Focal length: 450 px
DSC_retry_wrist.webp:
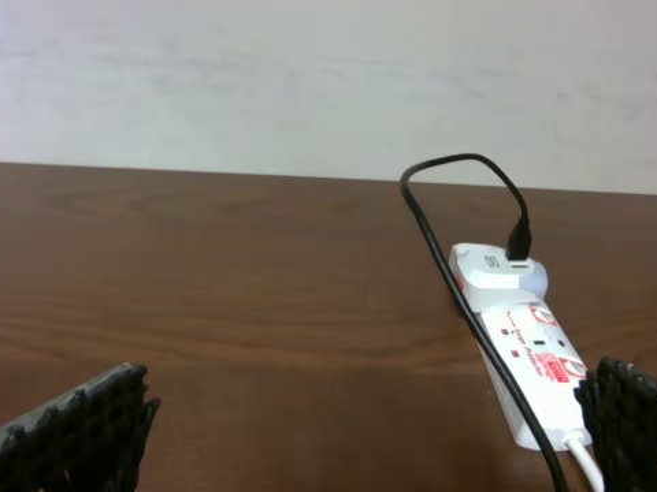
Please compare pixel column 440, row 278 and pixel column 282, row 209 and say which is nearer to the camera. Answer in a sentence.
Between pixel column 440, row 278 and pixel column 282, row 209, the lens is nearest to pixel column 440, row 278.

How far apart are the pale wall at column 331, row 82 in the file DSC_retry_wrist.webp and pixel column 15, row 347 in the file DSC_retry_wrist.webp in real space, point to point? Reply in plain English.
Straight-line distance, the pale wall at column 331, row 82 in the file DSC_retry_wrist.webp to pixel column 15, row 347 in the file DSC_retry_wrist.webp: 424 millimeters.

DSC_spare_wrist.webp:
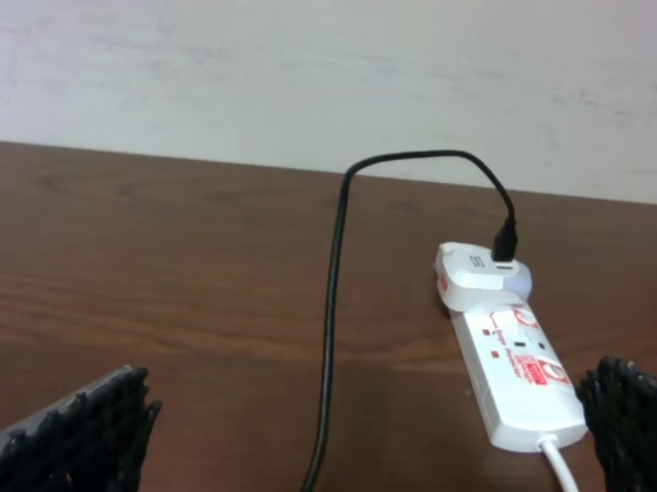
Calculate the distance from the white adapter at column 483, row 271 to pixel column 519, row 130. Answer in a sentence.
Measured point to point, the white adapter at column 483, row 271 and pixel column 519, row 130 are 333 millimeters apart.

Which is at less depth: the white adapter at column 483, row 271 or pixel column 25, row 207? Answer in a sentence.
Weighing the white adapter at column 483, row 271 against pixel column 25, row 207 for camera distance, the nearer is the white adapter at column 483, row 271.

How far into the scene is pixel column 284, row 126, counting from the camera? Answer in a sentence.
The depth of pixel column 284, row 126 is 587 millimeters.

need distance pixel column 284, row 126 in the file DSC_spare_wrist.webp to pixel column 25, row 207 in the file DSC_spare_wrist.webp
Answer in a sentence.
Pixel column 284, row 126 in the file DSC_spare_wrist.webp and pixel column 25, row 207 in the file DSC_spare_wrist.webp sit about 302 millimeters from each other.

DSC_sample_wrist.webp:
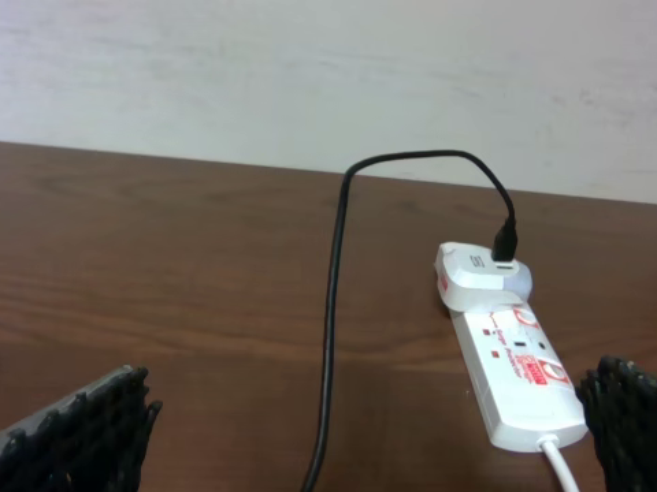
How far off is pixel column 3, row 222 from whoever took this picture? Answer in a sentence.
In camera coordinates, pixel column 3, row 222 has a depth of 449 millimeters.

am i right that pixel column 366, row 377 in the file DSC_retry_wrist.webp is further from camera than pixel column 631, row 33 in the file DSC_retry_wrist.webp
no

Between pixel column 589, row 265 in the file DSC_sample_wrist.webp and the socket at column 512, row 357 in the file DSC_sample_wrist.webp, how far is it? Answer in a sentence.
A straight line from the socket at column 512, row 357 in the file DSC_sample_wrist.webp to pixel column 589, row 265 in the file DSC_sample_wrist.webp would be 213 millimeters long.

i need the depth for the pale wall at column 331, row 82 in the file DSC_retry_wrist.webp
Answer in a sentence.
Along the camera's viewing axis, the pale wall at column 331, row 82 in the file DSC_retry_wrist.webp is 554 millimeters out.

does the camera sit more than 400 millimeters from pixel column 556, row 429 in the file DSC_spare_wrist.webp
no

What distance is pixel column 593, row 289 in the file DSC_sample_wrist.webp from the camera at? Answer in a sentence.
Pixel column 593, row 289 in the file DSC_sample_wrist.webp is at a depth of 415 millimeters.

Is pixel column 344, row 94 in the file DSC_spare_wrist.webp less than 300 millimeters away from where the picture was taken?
no

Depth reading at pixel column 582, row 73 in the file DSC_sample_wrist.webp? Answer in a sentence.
The camera's distance to pixel column 582, row 73 in the file DSC_sample_wrist.webp comes out to 533 millimeters.

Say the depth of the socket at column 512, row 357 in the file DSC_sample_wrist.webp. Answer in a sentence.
The z-distance from the camera to the socket at column 512, row 357 in the file DSC_sample_wrist.webp is 300 millimeters.

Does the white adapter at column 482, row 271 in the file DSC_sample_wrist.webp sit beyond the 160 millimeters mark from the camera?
yes

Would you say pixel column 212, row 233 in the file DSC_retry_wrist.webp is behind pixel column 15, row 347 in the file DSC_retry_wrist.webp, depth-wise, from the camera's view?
yes

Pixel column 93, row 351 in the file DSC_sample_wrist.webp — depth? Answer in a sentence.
Judging by eye, pixel column 93, row 351 in the file DSC_sample_wrist.webp is 315 millimeters from the camera.

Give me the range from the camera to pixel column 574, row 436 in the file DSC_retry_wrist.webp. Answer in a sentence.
The z-distance from the camera to pixel column 574, row 436 in the file DSC_retry_wrist.webp is 258 millimeters.

